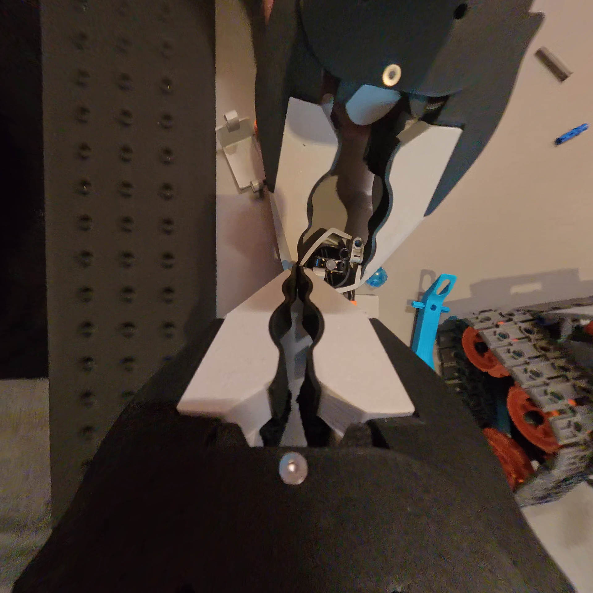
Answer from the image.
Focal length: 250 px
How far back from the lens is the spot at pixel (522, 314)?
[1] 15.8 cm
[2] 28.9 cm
1
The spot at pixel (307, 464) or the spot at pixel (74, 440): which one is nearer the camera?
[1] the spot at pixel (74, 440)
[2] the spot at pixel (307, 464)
2
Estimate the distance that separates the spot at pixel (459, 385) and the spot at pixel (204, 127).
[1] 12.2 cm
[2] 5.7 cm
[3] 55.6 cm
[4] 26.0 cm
4
